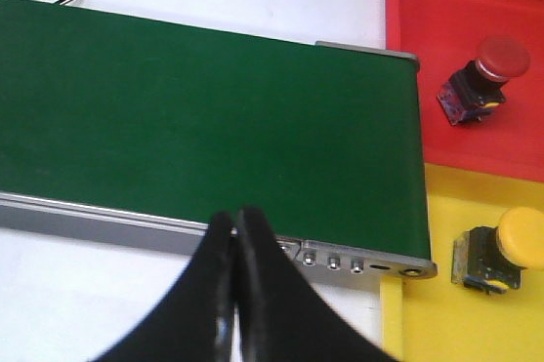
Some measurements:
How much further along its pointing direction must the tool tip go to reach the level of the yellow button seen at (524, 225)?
Roughly 0.150 m.
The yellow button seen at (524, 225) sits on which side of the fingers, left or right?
Right.
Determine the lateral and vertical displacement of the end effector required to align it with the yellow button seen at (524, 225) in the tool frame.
Right: 0.168 m / down: 0.091 m.
